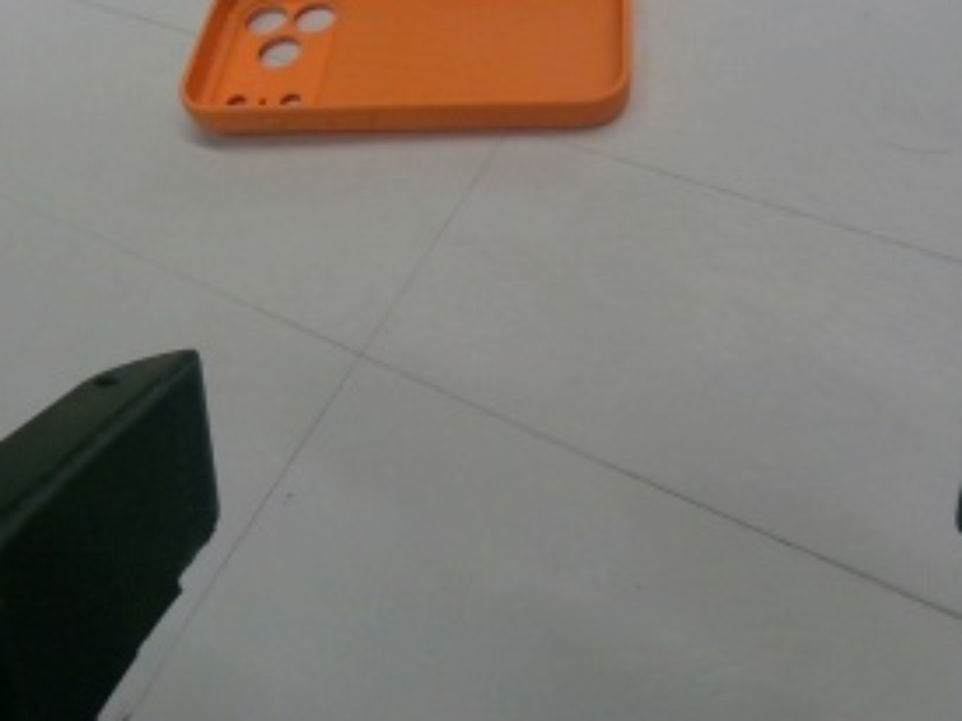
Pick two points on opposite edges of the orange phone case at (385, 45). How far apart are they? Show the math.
True size ≈ 15.8 cm
Endpoints: (192, 52), (629, 38)
Size in pixels = √((629 − 192)² + (52 − 38)²) = 437 px
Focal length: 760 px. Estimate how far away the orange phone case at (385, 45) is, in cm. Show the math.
Depth = focal length × true size ÷ size in pixels = 760 × 15.8 ÷ 437 = 27.5 cm
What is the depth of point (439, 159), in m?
0.250
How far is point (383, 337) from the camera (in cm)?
22.1
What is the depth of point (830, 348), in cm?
20.2
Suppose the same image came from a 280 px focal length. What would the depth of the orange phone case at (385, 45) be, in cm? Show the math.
Depth = focal length × true size ÷ size in pixels = 280 × 15.8 ÷ 437 = 10.1 cm
